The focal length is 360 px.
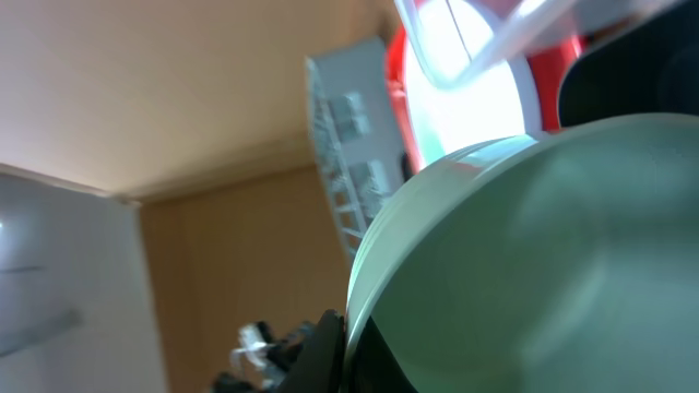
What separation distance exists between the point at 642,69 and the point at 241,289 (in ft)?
3.703

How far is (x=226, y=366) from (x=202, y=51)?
0.919 meters

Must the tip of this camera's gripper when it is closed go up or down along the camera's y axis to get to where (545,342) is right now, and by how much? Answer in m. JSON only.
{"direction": "down", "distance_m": 0.022}

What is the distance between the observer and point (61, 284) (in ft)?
7.528

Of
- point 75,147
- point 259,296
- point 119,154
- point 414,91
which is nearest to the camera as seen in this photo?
point 414,91

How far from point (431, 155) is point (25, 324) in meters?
2.962

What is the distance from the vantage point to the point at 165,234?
1154mm

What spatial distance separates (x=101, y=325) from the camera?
2.293 metres

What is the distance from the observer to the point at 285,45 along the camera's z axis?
61.2 centimetres

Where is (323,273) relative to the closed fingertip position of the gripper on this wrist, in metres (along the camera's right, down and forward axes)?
(-0.069, 0.208, 1.014)

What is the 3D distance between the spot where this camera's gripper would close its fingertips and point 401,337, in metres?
0.044

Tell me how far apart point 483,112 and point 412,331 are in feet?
0.657

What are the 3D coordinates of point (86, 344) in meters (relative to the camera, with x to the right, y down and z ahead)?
(-1.686, 0.967, 2.280)

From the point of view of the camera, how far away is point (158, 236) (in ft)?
3.781

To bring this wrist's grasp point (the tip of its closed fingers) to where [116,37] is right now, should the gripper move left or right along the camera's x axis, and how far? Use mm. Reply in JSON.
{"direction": "left", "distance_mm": 328}

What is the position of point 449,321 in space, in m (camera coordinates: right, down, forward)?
(0.040, 0.048, 0.136)

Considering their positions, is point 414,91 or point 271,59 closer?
point 414,91

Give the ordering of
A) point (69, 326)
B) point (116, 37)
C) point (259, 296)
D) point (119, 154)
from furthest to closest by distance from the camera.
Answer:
point (69, 326) > point (259, 296) > point (119, 154) > point (116, 37)

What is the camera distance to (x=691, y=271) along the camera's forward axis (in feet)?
0.354

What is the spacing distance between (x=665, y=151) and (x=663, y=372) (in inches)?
3.18

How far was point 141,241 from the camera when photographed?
1142 mm

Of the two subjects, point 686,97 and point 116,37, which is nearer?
point 686,97

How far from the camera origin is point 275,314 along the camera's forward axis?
1097 mm

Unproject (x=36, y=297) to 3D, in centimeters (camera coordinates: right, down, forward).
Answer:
(-200.0, 65.8, 226.7)

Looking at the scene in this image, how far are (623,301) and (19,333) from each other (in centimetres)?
312.6

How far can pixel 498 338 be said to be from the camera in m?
0.139
